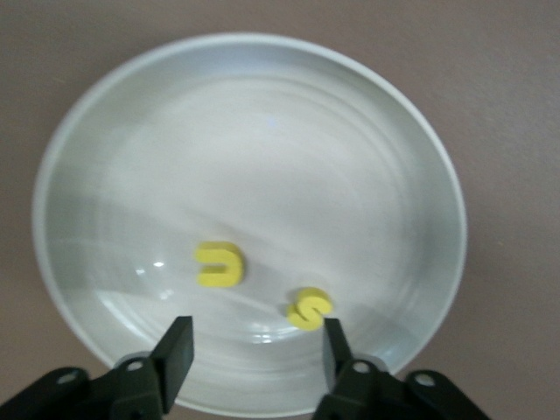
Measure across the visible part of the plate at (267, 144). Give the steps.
True span ≈ 19.2 cm
Opposite edges: (60, 310), (436, 135)
Apparent span = √((436 − 60)² + (310 − 135)²) = 415 px
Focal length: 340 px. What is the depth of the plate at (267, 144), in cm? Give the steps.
Distance from the camera = focal length × true span ÷ apparent span = 340 × 19.2 ÷ 415 = 15.7 cm
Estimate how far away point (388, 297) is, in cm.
18.3
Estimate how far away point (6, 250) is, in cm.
18.5
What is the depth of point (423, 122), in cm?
13.3
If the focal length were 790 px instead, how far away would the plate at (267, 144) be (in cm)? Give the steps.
Distance from the camera = focal length × true span ÷ apparent span = 790 × 19.2 ÷ 415 = 36.5 cm
